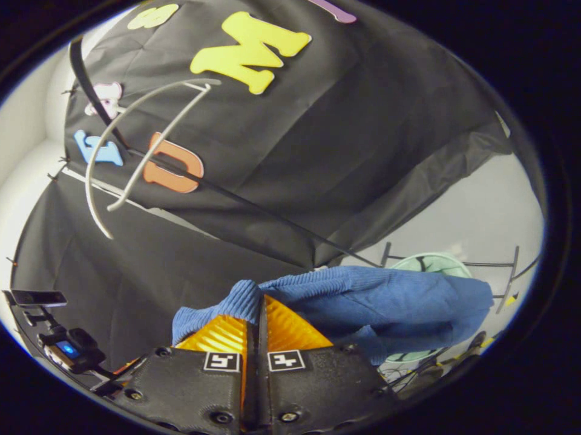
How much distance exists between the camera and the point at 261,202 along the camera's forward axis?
2.993ft

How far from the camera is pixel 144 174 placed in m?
0.646

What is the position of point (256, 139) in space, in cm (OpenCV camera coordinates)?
(-11.9, -33.7, 67.5)

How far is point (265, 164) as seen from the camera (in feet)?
2.491

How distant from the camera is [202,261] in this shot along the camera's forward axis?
77.1 cm

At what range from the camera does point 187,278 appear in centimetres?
73.0

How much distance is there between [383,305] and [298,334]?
129 mm

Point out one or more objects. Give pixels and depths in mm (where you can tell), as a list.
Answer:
- garment [385,302]: 168 mm
- pale green hamper [431,263]

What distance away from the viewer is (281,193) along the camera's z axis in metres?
0.891

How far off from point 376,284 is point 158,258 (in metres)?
0.793

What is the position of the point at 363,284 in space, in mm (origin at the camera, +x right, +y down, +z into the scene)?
(72, 70, 166)

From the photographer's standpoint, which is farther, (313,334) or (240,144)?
(240,144)

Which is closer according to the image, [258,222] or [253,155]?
[253,155]

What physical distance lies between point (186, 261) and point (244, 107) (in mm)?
743

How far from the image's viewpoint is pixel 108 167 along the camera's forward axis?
20.36 inches

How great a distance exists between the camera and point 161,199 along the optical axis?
0.742 m

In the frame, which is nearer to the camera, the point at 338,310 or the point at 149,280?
the point at 338,310

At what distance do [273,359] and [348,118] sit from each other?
0.778m
